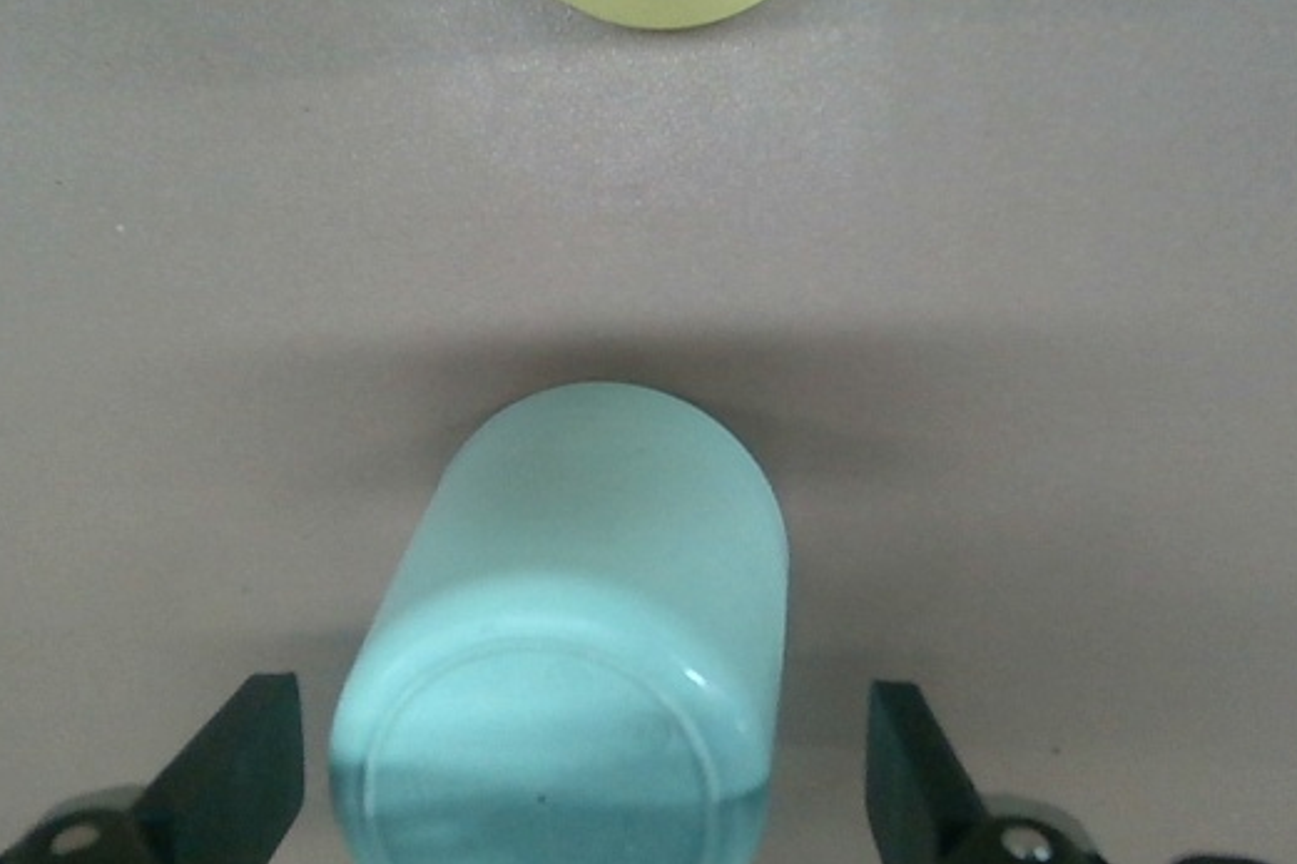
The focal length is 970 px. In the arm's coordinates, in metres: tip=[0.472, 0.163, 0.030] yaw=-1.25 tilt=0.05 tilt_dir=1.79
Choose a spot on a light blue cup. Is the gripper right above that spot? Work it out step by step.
Light blue cup: at (556, 725)
Spot straight below the gripper: (595, 705)
Error right in the image ≈ 0.001 m
Error up in the image ≈ 0.020 m (measured parallel to the ground, though from here the point appears below the landing spot)
Image right, in the arm's axes = (cos(yaw), sin(yaw)) = (cos(-1.25), sin(-1.25)) = (0.315, -0.949)
Image up, in the arm's axes = (-sin(yaw), cos(yaw)) = (0.949, 0.315)
Move = error right × image right + error up × image up = 0.001 × (0.315, -0.949) + 0.020 × (0.949, 0.315) = (0.019, 0.005) m
Goal = tip + move = (0.472, 0.163) + (0.019, 0.005) = (0.491, 0.168) m
Distance to move = √(0.019² + 0.005²) = 0.01965 m
Lined up (within 0.02 m)? 0.01965 < 0.02, so yes
